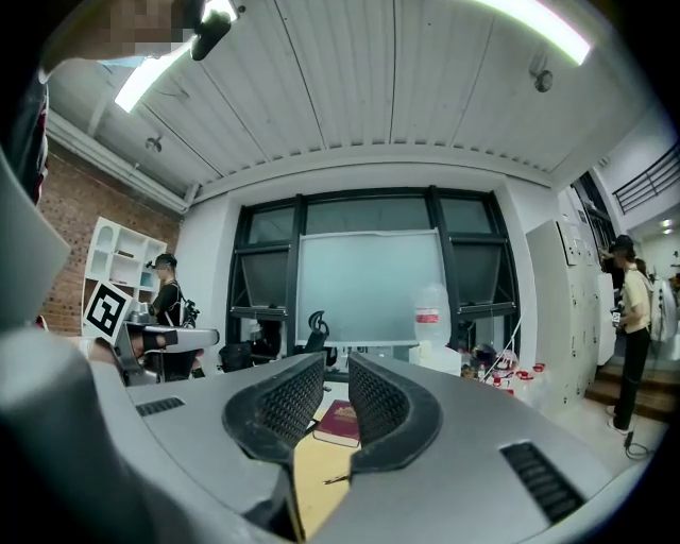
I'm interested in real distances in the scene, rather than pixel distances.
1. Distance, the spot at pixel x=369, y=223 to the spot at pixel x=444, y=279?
Roughly 1.05m.
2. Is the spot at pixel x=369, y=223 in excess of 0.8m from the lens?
Yes.
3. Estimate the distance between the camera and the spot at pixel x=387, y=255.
Roughly 1.67m.
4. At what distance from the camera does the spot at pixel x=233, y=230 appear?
Roughly 1.91m.
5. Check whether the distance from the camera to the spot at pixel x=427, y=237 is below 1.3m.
No.
